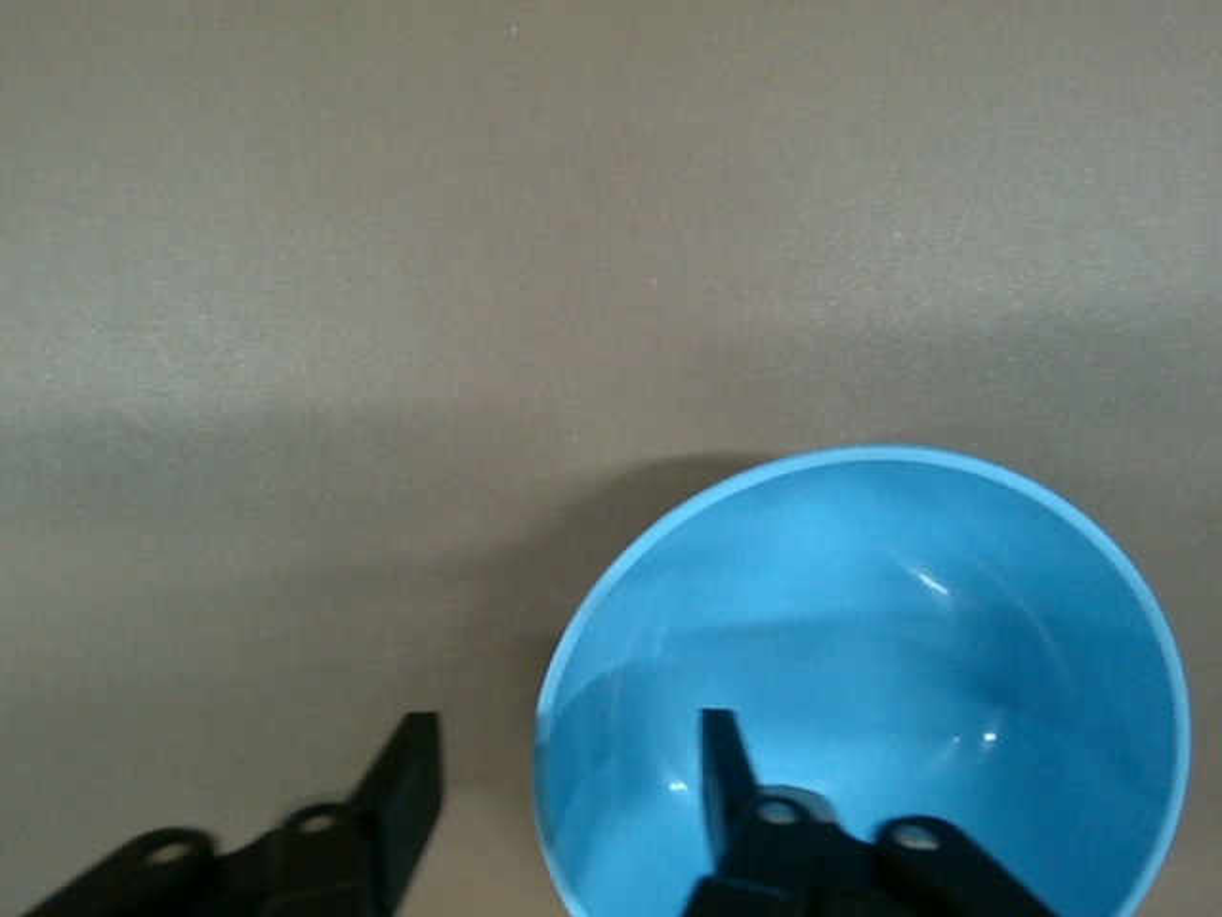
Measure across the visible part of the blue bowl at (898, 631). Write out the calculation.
Actual span ≈ 12.8 cm
Opposite edges: (545, 682), (1184, 682)
Span in the image = 1184 - 545 = 639 px
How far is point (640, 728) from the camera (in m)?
0.185
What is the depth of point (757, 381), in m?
0.190
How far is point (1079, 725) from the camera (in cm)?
17.0
